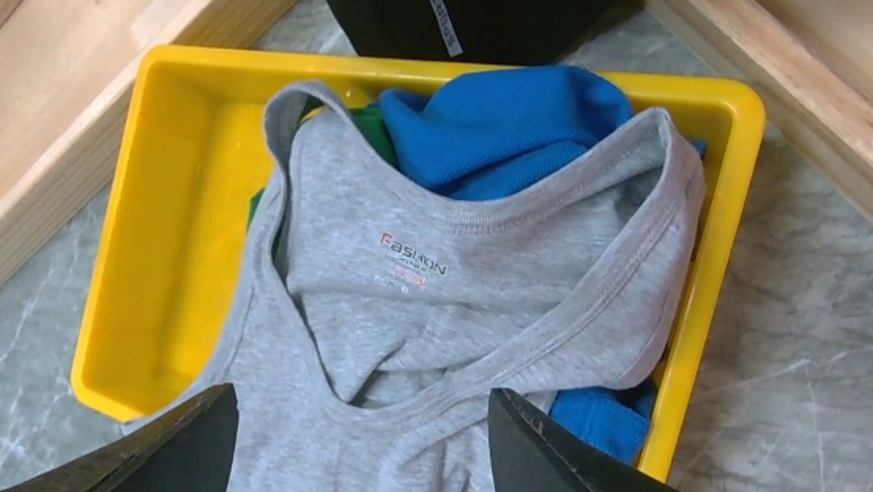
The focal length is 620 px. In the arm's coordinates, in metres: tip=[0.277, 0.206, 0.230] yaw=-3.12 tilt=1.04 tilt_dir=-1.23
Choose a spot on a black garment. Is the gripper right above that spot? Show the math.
Black garment: at (460, 3)
Going straight down, the gripper lands at: (561, 386)
Offset right in the image ~ -0.026 m
Offset up in the image ~ 0.186 m
Image right, in the arm's axes = (cos(yaw), sin(yaw)) = (cos(-3.12), sin(-3.12)) = (-1.000, -0.022)
Image up, in the arm's axes = (-sin(yaw), cos(yaw)) = (0.022, -1.000)
Move = offset right * image right + offset up * image up = -0.026 * (-1.000, -0.022) + 0.186 * (0.022, -1.000) = (0.030, -0.185) m
Target = tip + move = (0.277, 0.206) + (0.030, -0.185) = (0.307, 0.021) m
Length of the move = sqrt(0.030**2 + (-0.185)**2) = 0.187 m
Lined up (within 0.02 m)? 0.187 >= 0.02, so no
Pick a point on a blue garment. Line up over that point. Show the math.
Blue garment: at (497, 130)
Going straight down, the gripper lands at: (561, 386)
Offset right in the image ~ -0.002 m
Offset up in the image ~ 0.109 m
Image right, in the arm's axes = (cos(yaw), sin(yaw)) = (cos(-3.12), sin(-3.12)) = (-1.000, -0.022)
Image up, in the arm's axes = (-sin(yaw), cos(yaw)) = (0.022, -1.000)
Move = offset right * image right + offset up * image up = -0.002 * (-1.000, -0.022) + 0.109 * (0.022, -1.000) = (0.004, -0.109) m
Target = tip + move = (0.277, 0.206) + (0.004, -0.109) = (0.281, 0.097) m
Length of the move = sqrt(0.004**2 + (-0.109)**2) = 0.109 m
Lined up before moving (within 0.02 m)? 0.109 >= 0.02, so no
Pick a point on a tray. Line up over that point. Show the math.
Tray: at (191, 167)
Going straight down, the gripper lands at: (561, 386)
Offset right in the image ~ -0.261 m
Offset up in the image ~ 0.159 m
Image right, in the arm's axes = (cos(yaw), sin(yaw)) = (cos(-3.12), sin(-3.12)) = (-1.000, -0.022)
Image up, in the arm's axes = (-sin(yaw), cos(yaw)) = (0.022, -1.000)
Move = offset right * image right + offset up * image up = -0.261 * (-1.000, -0.022) + 0.159 * (0.022, -1.000) = (0.264, -0.153) m
Target = tip + move = (0.277, 0.206) + (0.264, -0.153) = (0.541, 0.053) m
Length of the move = sqrt(0.264**2 + (-0.153)**2) = 0.305 m
Lined up before moving (within 0.02 m)? 0.305 >= 0.02, so no
